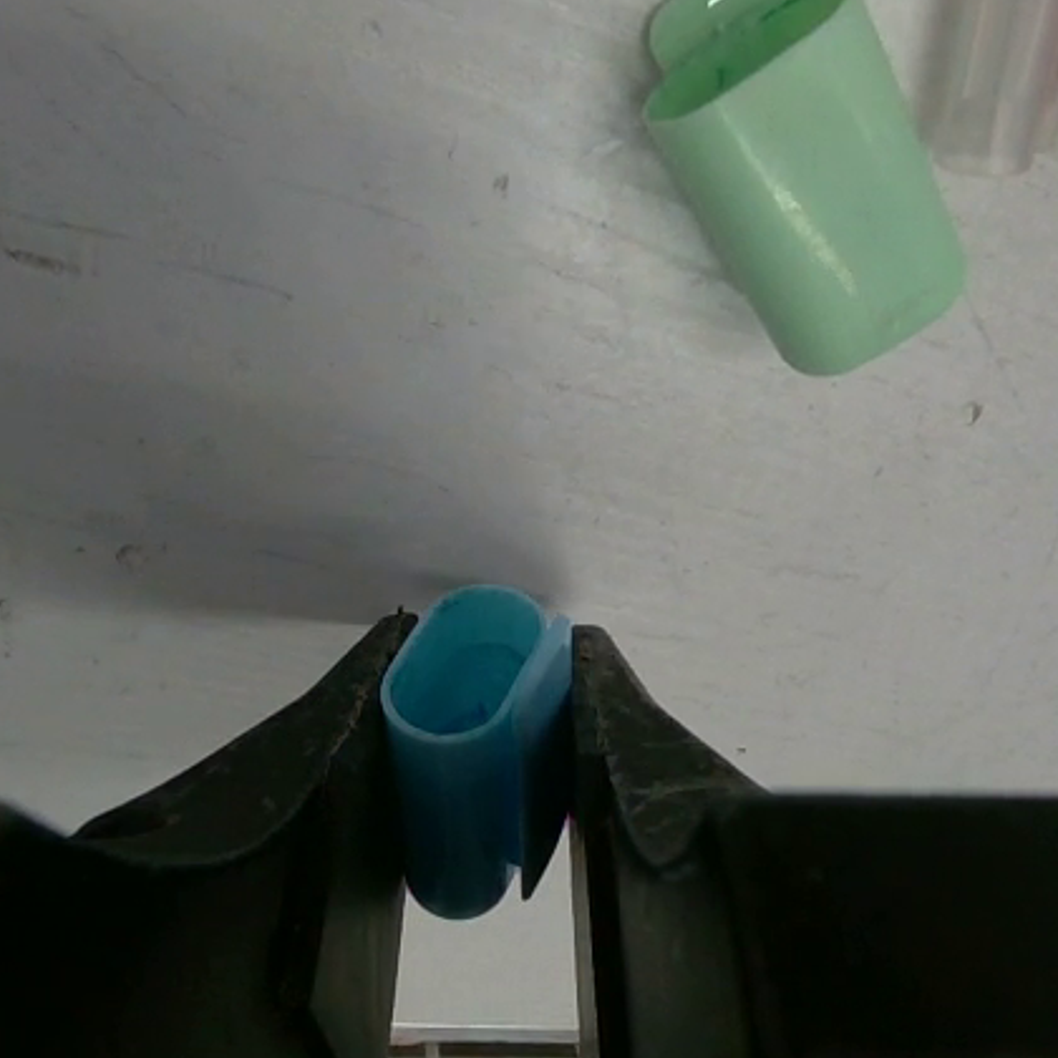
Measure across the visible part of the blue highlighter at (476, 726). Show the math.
True size ≈ 4.2 cm
Edges: (476, 588), (476, 915)
Size in the image = 915 - 588 = 327 px
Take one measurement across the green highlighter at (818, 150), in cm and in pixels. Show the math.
True size ≈ 2.4 cm
Edges: (690, 203), (907, 114)
Size in the image = sqrt((907 - 690)^2 + (203 - 114)^2) = 235 px
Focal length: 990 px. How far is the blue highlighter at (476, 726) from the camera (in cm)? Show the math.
Depth = focal length * true size / size in the image = 990 * 4.2 / 327 = 12.7 cm
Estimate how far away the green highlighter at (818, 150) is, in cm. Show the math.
Depth = focal length * true size / size in the image = 990 * 2.4 / 235 = 10.1 cm
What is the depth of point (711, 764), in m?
0.091
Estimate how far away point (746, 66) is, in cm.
9.7
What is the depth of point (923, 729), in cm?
19.7
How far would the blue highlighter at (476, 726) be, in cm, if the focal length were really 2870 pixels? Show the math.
Depth = focal length * true size / size in the image = 2870 * 4.2 / 327 = 36.9 cm
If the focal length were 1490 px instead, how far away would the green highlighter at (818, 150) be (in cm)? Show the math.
Depth = focal length * true size / size in the image = 1490 * 2.4 / 235 = 15.2 cm
